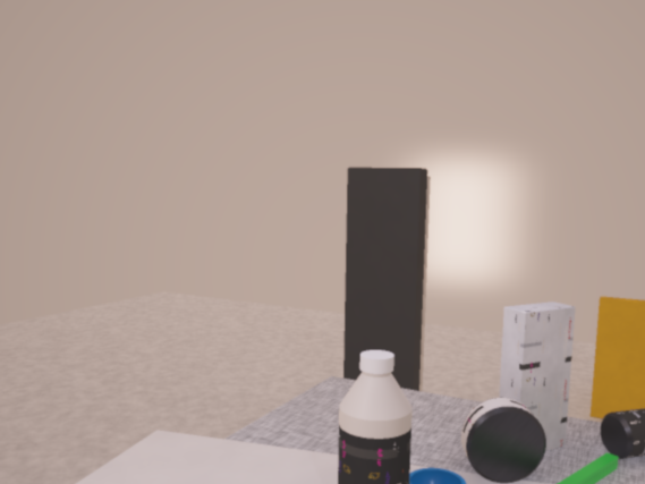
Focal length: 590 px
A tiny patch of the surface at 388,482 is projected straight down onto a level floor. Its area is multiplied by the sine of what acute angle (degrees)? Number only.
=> 0
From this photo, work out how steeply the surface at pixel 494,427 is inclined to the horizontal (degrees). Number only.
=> 90
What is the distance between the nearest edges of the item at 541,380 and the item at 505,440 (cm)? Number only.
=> 2.5
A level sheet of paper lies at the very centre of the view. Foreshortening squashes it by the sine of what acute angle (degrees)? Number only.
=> 5
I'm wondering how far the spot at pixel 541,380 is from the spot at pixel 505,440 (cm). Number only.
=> 10.5
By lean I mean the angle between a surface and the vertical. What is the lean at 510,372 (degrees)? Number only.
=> 0
